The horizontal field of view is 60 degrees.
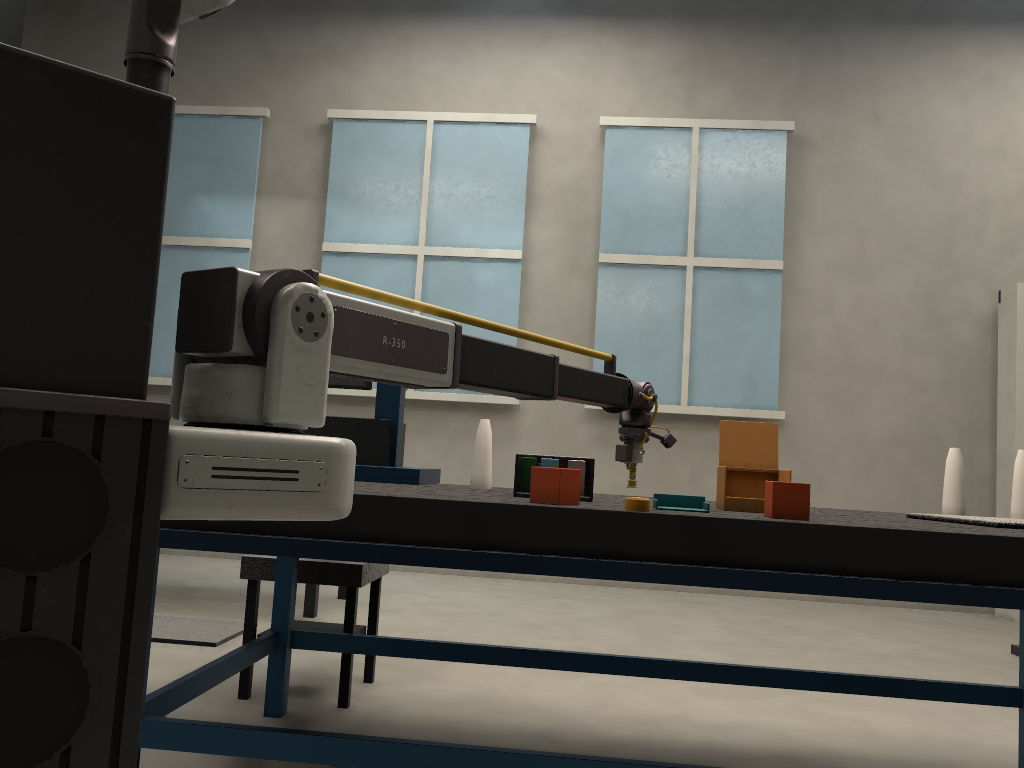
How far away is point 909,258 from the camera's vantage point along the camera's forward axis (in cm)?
673.9

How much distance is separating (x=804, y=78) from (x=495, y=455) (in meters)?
3.846

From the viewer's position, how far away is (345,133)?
7.103m

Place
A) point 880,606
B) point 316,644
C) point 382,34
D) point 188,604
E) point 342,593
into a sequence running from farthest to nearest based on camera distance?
point 382,34 → point 880,606 → point 342,593 → point 188,604 → point 316,644

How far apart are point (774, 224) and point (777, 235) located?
0.089m

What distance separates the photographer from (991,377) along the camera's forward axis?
6.605 m

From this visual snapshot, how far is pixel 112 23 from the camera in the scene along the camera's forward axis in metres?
7.473

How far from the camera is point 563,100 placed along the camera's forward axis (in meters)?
7.083

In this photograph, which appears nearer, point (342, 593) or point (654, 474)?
point (342, 593)

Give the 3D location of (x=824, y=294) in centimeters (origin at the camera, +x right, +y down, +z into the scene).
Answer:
(240.7, -68.9, 676.5)

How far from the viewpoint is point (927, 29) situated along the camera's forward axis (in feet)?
22.625

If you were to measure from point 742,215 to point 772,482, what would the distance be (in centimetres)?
525.3

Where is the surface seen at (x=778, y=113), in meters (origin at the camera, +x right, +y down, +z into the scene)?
(2.102, -2.134, 6.929)

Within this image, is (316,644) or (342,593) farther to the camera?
(342,593)

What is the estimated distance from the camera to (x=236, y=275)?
93.9cm

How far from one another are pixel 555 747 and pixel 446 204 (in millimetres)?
4970

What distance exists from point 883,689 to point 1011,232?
516.7cm

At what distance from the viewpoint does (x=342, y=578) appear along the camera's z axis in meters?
3.081

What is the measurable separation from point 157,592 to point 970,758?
4.276m

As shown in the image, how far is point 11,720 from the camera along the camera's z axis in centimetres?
71.8

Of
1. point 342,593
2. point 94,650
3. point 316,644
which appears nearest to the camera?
point 94,650

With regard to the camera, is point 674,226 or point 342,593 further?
point 674,226

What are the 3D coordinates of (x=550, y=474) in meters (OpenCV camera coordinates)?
(0.084, 0.197, 1.910)
